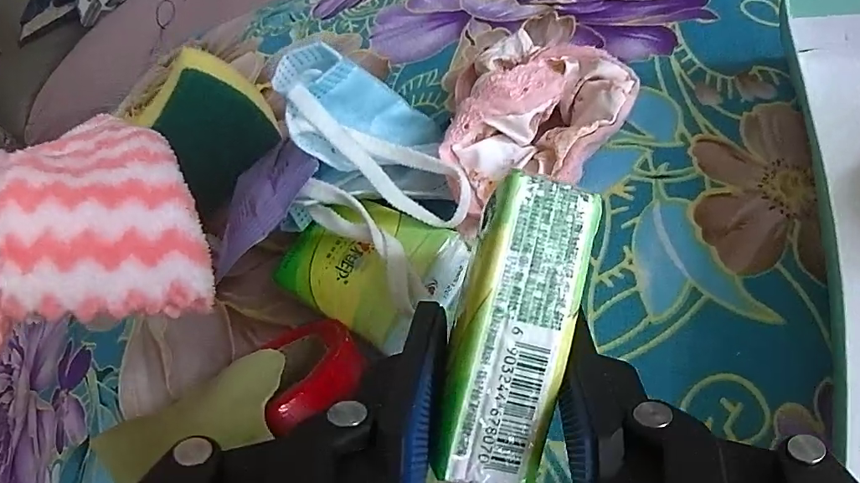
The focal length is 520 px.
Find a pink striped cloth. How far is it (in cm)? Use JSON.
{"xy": [90, 223], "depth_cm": 10.4}
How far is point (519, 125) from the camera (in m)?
0.175
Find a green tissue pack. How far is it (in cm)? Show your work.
Location: (513, 329)
Opposite edges: (457, 320), (569, 348)
Size in pixels = √((569 - 457)² + (348 - 320)²) = 115 px
Physical size ≈ 2.2 cm
Distance = focal length · physical size / size in pixels = 520 · 2.2 / 115 = 9.9 cm
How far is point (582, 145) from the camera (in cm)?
17.1
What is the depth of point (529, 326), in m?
0.092
